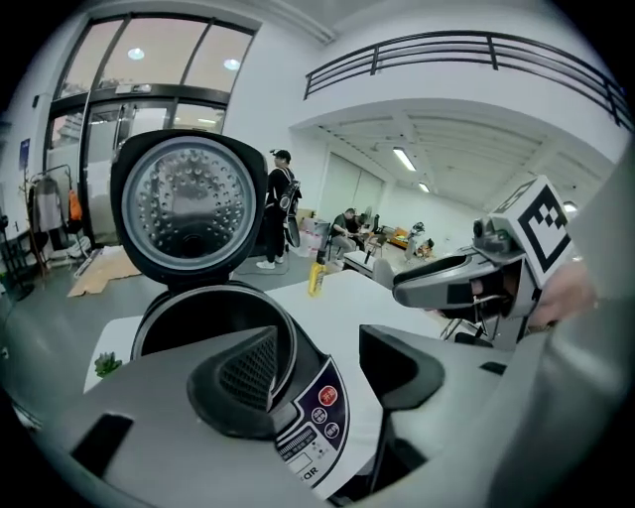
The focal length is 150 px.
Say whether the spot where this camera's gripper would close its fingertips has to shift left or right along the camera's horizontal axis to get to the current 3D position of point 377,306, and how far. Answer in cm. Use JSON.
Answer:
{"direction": "right", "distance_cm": 25.6}

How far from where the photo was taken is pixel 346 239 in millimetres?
3172

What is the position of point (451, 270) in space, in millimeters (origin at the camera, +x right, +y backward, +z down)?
(127, -115, 16)

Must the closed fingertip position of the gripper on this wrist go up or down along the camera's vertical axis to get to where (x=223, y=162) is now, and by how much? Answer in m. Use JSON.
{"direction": "up", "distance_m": 0.204}

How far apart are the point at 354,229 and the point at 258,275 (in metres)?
2.553

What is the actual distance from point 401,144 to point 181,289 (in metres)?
3.755

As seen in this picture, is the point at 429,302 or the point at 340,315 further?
the point at 340,315

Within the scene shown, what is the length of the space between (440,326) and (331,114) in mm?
2653

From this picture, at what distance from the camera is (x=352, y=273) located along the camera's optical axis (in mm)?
876

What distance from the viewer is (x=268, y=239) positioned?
6.303 feet

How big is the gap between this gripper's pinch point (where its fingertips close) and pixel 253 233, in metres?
0.252

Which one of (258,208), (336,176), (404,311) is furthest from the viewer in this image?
(336,176)

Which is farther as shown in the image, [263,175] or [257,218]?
[257,218]

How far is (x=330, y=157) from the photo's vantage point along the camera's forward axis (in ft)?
11.200

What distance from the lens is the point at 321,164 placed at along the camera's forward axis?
3279 millimetres

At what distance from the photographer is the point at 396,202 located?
197.43 inches

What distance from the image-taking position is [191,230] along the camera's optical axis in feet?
0.720

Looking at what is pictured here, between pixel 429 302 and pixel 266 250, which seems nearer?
pixel 429 302

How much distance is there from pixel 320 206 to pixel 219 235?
3798 millimetres

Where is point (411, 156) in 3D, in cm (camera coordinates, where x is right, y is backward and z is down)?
(214.6, -277.4, -226.0)

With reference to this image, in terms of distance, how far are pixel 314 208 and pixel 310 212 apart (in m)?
0.164

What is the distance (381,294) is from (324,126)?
3.540 m

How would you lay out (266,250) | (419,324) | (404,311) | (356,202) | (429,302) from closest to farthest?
1. (429,302)
2. (419,324)
3. (404,311)
4. (266,250)
5. (356,202)

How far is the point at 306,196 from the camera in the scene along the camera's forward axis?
3.386 meters

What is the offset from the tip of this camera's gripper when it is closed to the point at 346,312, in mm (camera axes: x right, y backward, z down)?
(104, -453, 177)

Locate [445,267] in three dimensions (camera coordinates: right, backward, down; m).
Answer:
(0.151, -0.146, 0.016)

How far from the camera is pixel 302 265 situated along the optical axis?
2.499 metres
